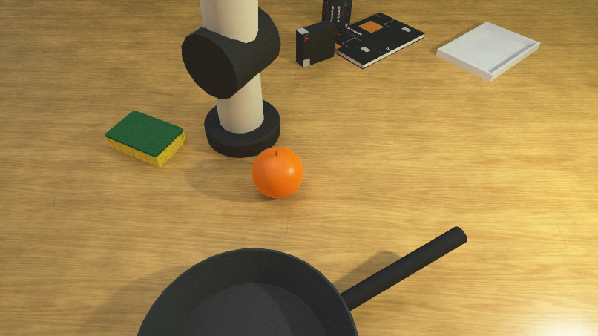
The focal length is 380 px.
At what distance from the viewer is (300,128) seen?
696 millimetres

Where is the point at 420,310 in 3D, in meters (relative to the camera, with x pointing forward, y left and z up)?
(0.472, -0.149, -0.175)

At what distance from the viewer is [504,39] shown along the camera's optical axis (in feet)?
2.969

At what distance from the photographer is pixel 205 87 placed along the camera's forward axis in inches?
22.23

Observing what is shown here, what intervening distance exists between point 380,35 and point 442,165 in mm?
413

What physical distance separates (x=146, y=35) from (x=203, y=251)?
0.651 meters

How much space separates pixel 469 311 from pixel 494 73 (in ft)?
1.717

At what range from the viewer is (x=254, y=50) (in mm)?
531

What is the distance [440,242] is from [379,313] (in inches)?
4.48

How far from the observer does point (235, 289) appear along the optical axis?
0.483 m

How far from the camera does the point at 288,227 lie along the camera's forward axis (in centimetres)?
55.2

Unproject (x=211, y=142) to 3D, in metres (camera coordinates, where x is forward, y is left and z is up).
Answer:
(0.640, 0.149, 0.044)

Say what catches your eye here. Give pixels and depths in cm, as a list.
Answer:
- box (315, 43): 80.3 cm
- tray (487, 50): 87.1 cm
- sponge (146, 138): 63.1 cm
- book (374, 39): 88.8 cm

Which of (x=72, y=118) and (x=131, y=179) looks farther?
(x=72, y=118)

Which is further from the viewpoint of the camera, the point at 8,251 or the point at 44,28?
the point at 44,28

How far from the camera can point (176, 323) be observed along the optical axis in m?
0.446

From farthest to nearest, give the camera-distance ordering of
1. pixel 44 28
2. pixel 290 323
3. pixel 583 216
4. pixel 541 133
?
pixel 44 28 → pixel 541 133 → pixel 583 216 → pixel 290 323

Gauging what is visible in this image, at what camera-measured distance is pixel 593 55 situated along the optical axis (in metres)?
0.865
